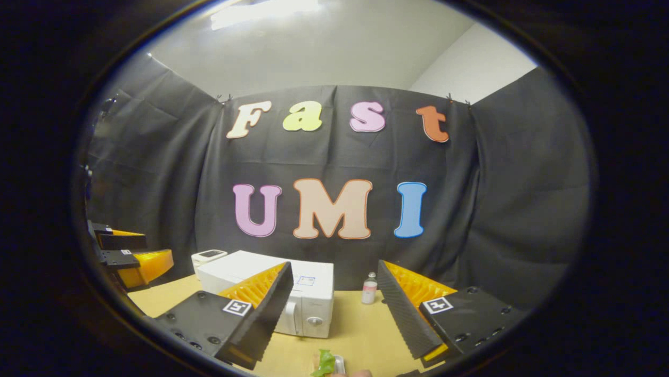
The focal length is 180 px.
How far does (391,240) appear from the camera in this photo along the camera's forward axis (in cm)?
76.1

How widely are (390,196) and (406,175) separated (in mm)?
153

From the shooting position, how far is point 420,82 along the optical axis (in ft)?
5.013

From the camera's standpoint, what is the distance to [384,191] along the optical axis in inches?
31.31

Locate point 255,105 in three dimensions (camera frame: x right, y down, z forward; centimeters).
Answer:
(-52.4, -62.4, 91.8)

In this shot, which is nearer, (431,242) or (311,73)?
(431,242)

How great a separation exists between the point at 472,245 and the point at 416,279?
38.12 inches

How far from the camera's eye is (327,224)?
77.6 centimetres

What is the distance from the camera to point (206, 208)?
0.807 m

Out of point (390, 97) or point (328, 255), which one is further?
point (390, 97)

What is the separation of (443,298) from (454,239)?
953mm

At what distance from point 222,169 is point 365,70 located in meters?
2.013

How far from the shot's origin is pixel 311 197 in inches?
31.55

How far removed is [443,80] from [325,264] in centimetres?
198.4

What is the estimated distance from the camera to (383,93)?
88.8 centimetres

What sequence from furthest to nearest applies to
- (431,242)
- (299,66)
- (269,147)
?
(299,66) > (269,147) > (431,242)

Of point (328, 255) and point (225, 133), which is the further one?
point (225, 133)

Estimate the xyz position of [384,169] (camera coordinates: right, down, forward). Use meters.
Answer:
(0.245, -0.108, 0.810)

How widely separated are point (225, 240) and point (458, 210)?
1330 millimetres

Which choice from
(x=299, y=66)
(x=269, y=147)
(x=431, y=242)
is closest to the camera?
(x=431, y=242)

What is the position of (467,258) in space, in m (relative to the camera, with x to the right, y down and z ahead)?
(0.776, 0.460, 0.683)

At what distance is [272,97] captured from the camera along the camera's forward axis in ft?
3.035

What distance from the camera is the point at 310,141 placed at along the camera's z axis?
2.788 ft
